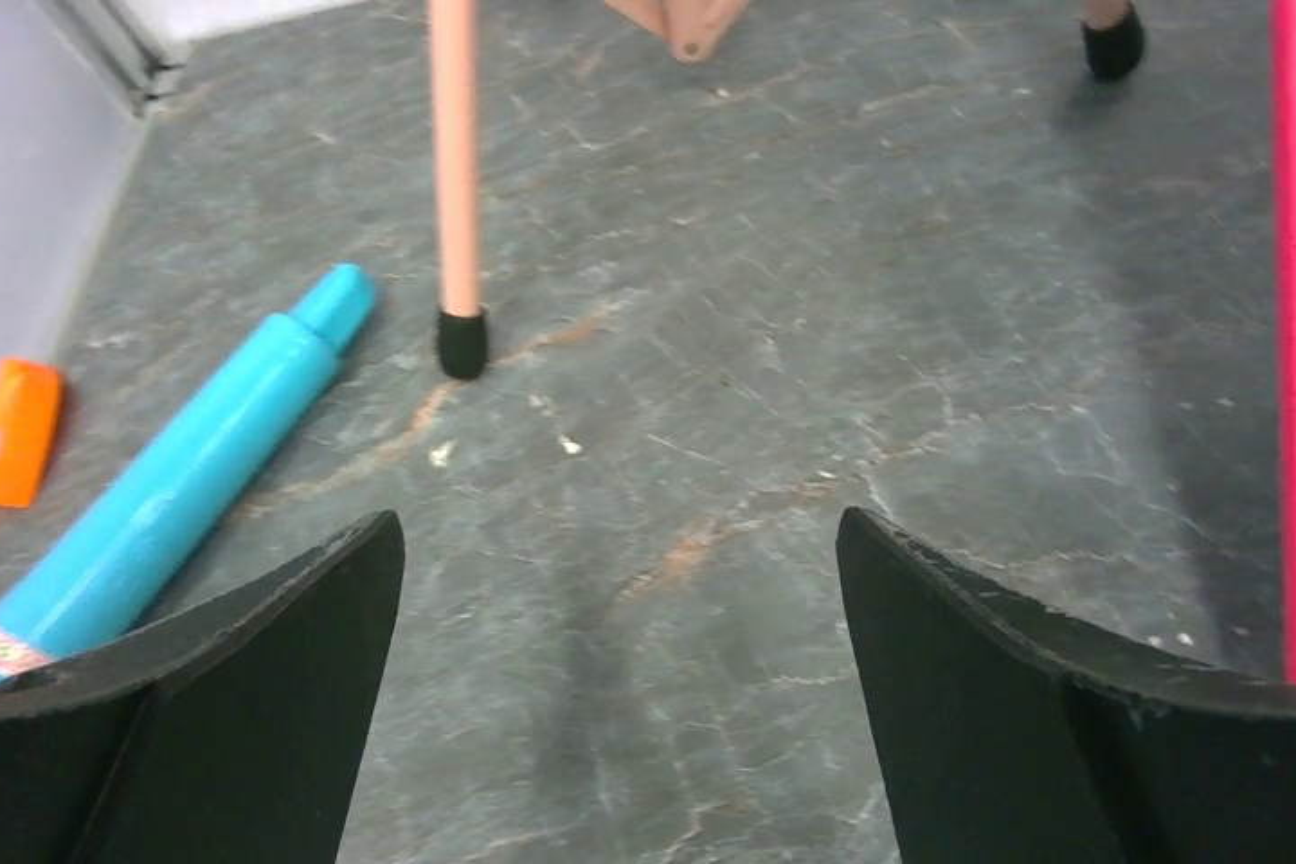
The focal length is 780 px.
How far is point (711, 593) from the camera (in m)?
0.234
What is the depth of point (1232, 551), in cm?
21.1
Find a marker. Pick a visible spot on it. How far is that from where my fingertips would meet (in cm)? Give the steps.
Where the fingertips would meet: at (621, 531), depth ≈ 14.9 cm
Marker: at (76, 603), depth ≈ 23.8 cm
Ahead = object depth − fingertip depth = 23.8 − 14.9 = 8.9 cm
Right of the fingertips ≈ -16.9 cm
Down from the fingertips ≈ 3.4 cm
Straight-line distance = √(ahead² + right² + down²) = √(8.9² + (-16.9)² + 3.4²) = 19.4 cm
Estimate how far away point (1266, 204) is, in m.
0.265
